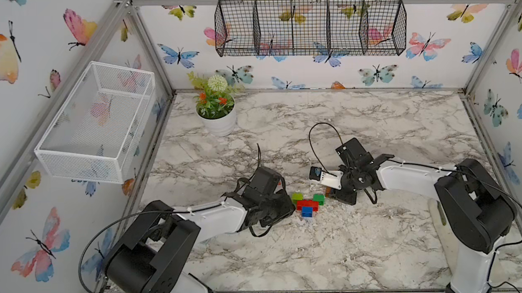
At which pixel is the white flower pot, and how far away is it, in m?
(220, 126), 1.046 m
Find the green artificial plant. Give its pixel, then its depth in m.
(215, 99), 0.988 m
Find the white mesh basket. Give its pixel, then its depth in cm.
(101, 123), 88.4 cm
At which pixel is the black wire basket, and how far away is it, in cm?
(315, 20), 99.0 cm
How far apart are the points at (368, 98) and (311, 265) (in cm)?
64.8
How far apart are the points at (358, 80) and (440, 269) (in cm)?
70.6
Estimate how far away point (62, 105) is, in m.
0.655
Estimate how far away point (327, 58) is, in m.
1.170
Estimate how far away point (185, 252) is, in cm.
46.8
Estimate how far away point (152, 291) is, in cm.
43.0
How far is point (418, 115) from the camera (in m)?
1.164
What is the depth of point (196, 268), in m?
0.828
